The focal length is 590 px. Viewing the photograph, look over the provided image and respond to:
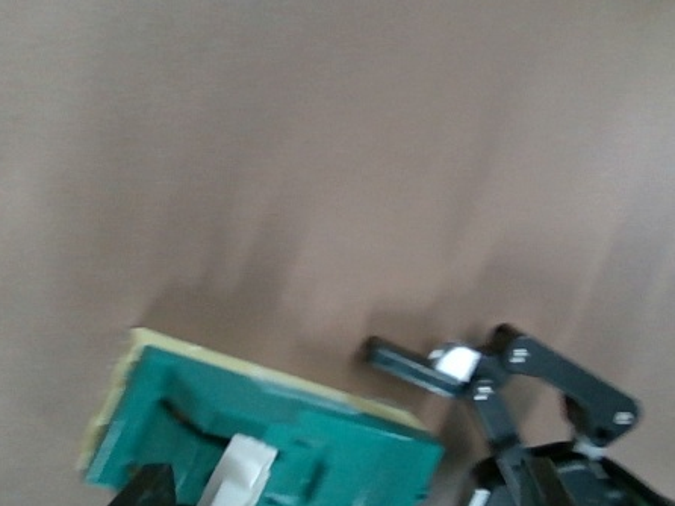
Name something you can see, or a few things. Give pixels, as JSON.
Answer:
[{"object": "switch", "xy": [285, 443]}]

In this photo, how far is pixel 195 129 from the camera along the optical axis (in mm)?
191

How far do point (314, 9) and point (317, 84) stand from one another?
24mm

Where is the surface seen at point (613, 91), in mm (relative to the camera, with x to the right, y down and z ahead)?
(125, -73, 255)

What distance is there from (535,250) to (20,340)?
20.1 centimetres

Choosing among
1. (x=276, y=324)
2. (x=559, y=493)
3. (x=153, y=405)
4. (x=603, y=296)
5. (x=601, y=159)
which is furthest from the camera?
(x=603, y=296)

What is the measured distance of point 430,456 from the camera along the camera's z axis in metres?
0.222

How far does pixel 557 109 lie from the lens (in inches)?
9.64

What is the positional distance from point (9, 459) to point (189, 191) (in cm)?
10.2

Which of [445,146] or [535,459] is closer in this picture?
[535,459]

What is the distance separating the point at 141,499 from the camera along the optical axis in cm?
13.3

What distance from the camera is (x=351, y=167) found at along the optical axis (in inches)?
8.45

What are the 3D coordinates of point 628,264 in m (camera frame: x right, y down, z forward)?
(0.148, 0.006, 0.285)

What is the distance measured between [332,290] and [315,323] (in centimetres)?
1.4

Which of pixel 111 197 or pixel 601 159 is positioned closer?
pixel 111 197

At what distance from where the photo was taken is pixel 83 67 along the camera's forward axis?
0.175m

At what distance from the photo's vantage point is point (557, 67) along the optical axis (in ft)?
0.786

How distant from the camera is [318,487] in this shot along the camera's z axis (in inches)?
7.81
